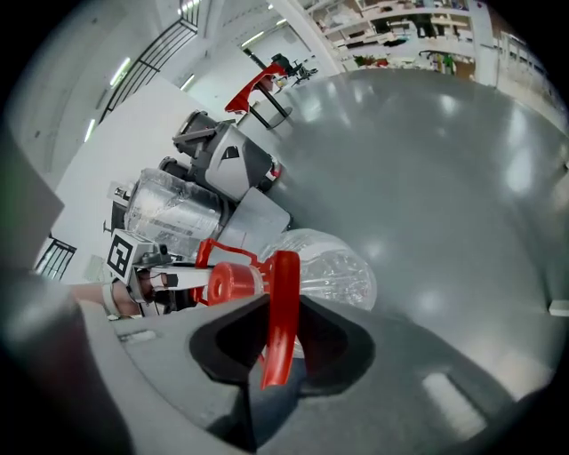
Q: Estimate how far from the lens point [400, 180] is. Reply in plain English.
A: Point [400, 180] has a depth from the camera of 0.601 meters.
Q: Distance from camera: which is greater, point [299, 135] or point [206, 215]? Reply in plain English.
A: For point [299, 135] versus point [206, 215], the deeper object is point [299, 135].
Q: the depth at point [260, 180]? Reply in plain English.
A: From the lens, point [260, 180] is about 1.172 meters away.
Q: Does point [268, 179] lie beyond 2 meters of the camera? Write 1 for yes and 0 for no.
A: 0
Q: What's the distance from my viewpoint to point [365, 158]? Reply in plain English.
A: The depth of point [365, 158] is 0.771 meters.
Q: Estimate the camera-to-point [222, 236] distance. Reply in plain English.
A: The range from the camera to point [222, 236] is 1.185 meters.
